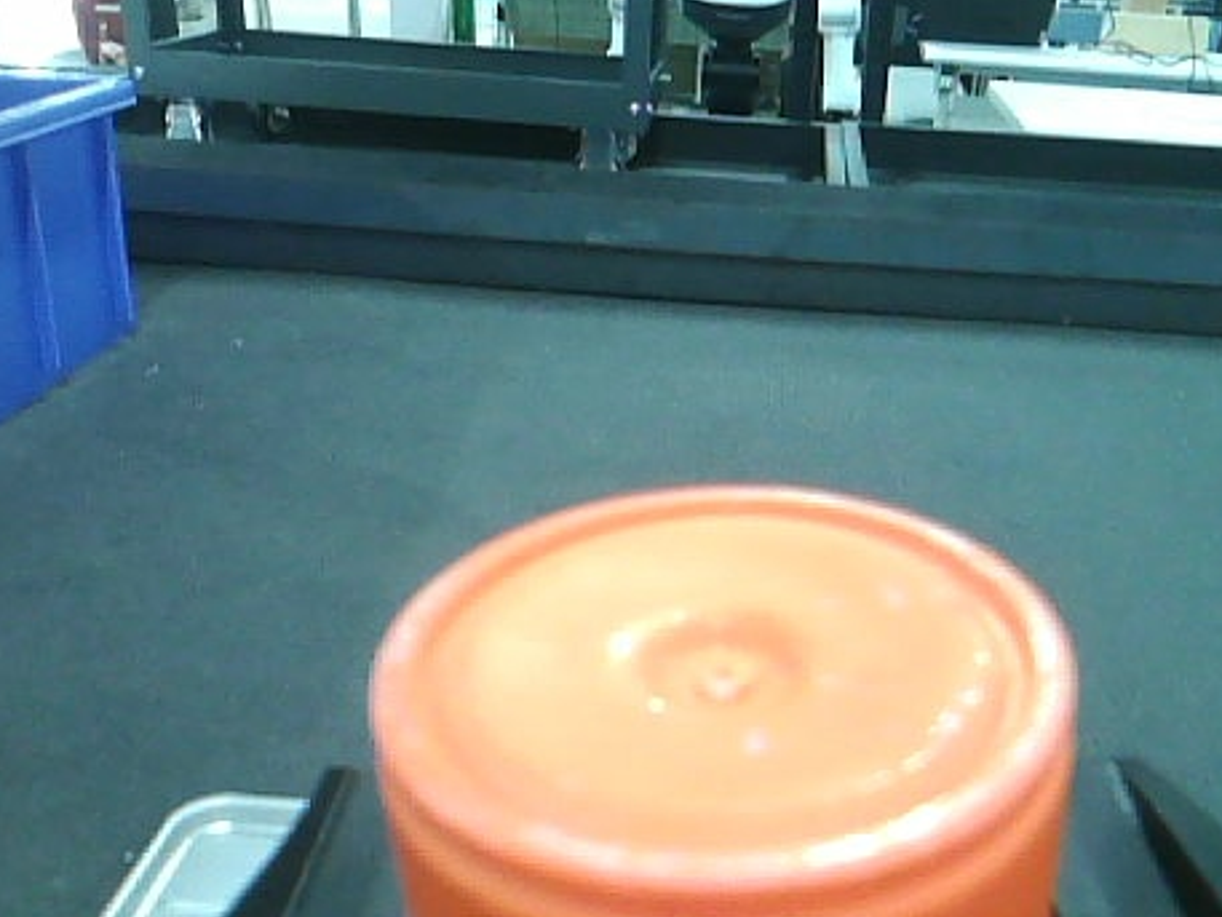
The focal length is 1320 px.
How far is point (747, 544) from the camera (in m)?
0.099
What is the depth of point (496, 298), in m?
1.041
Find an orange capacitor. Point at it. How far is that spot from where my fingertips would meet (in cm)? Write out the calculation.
Where the fingertips would meet: pixel (719, 817), depth ≈ 12.0 cm
Orange capacitor: pixel (723, 779), depth ≈ 7.3 cm
Forward = object depth - fingertip depth = 7.3 - 12.0 = -4.7 cm
Right of the fingertips ≈ 0.0 cm
Down from the fingertips ≈ -1.4 cm
Straight-line distance = √(forward² + right² + down²) = √((-4.7)² + 0.0² + (-1.4)²) = 4.9 cm
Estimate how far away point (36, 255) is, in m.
0.787
